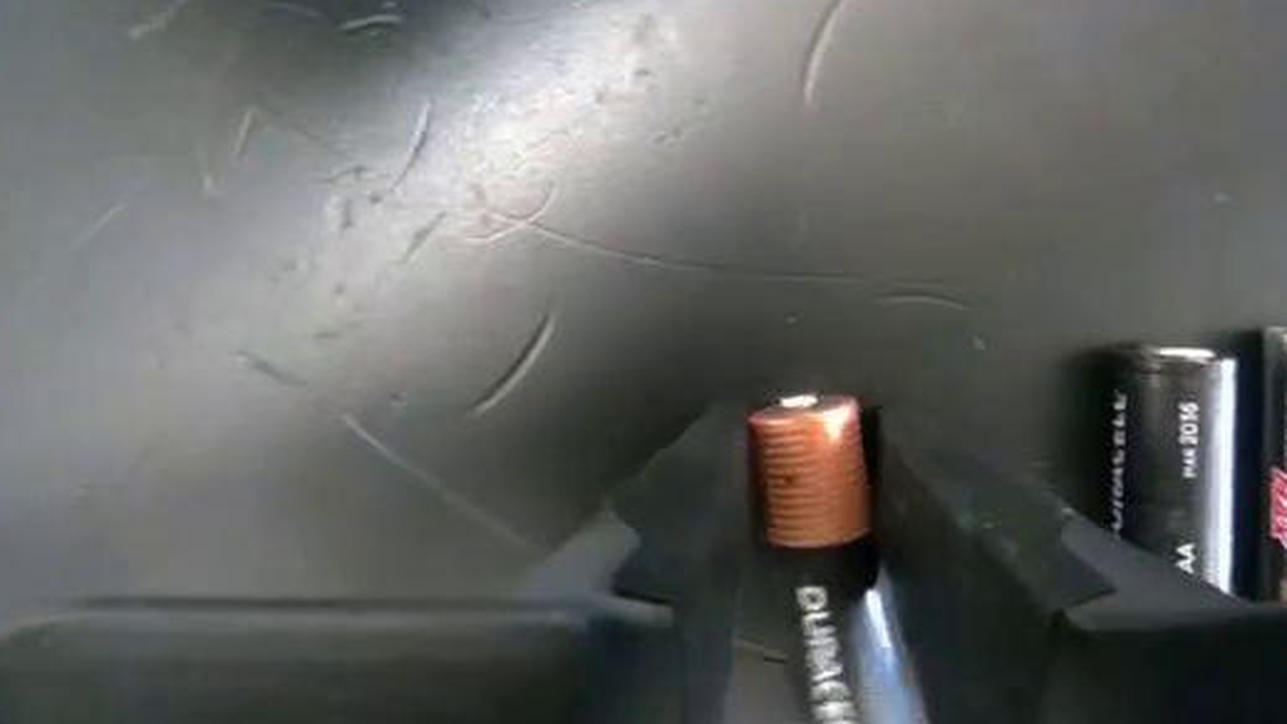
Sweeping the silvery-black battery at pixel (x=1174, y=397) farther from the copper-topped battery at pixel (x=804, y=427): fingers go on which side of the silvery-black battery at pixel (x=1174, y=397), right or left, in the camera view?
left
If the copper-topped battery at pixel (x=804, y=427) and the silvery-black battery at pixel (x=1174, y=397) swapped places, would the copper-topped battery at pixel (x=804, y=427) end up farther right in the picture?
yes
